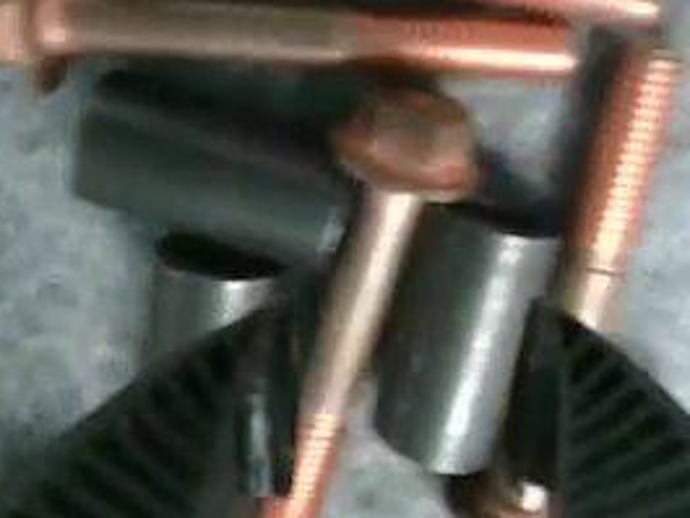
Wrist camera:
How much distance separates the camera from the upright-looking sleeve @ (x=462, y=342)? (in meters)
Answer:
0.150
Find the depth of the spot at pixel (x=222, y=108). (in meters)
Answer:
0.150
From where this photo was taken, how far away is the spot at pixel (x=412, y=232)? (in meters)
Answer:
0.149
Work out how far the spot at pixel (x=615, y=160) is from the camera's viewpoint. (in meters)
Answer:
0.147
